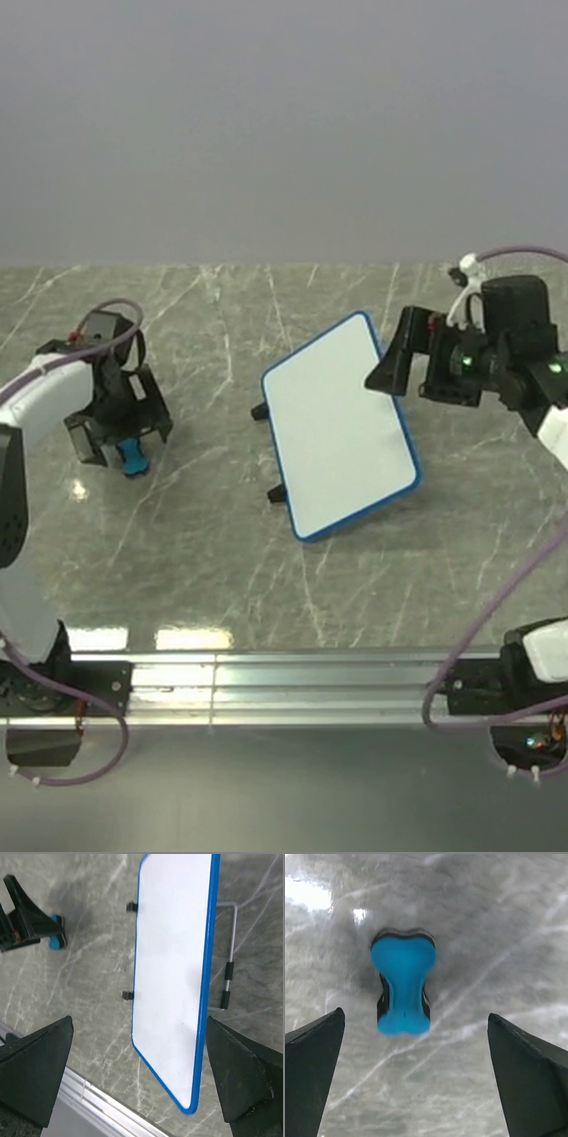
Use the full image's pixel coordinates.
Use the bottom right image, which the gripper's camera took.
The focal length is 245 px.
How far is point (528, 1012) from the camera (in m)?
0.198
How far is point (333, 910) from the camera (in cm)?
13.9
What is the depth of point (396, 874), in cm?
13.1
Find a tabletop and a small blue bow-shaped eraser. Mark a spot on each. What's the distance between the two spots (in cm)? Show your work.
Tabletop: at (539, 919), depth: about 15.3 cm
Small blue bow-shaped eraser: at (404, 987), depth: about 15.0 cm
Gap in the image plane: about 9.5 cm
Depth gap = 15.3 - 15.0 = 0.3 cm
Distance = sqrt(gap in the image plane^2 + depth gap^2) = sqrt(9.5^2 + 0.3^2) = 9.5 cm
